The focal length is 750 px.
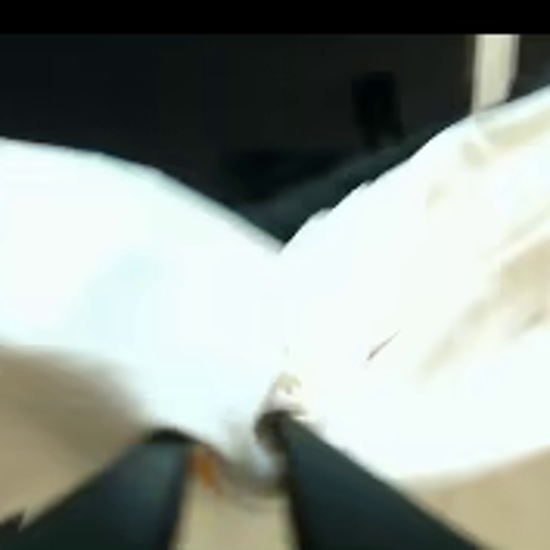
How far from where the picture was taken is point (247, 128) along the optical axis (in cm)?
29.5

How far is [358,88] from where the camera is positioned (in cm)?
31.6

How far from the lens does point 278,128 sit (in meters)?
0.301

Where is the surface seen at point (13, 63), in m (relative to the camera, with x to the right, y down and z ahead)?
(-0.089, -0.072, 0.253)

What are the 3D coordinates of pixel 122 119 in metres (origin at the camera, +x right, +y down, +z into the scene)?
(-0.056, -0.057, 0.273)

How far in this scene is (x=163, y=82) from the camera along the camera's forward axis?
0.912 ft

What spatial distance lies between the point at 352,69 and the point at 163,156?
0.090 metres

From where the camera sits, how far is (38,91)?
25.8 centimetres

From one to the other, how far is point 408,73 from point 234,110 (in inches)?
3.28

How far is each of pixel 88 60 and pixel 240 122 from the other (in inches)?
2.46

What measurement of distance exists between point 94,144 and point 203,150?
0.042 metres

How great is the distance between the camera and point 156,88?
0.277 metres

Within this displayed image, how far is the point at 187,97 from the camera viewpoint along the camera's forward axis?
0.928 ft

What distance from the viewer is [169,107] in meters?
0.280

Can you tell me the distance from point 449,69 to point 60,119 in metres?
0.172

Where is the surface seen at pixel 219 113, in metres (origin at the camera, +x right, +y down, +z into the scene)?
(-0.022, -0.062, 0.289)

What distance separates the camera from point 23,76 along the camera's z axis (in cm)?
25.5

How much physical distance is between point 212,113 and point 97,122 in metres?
0.045
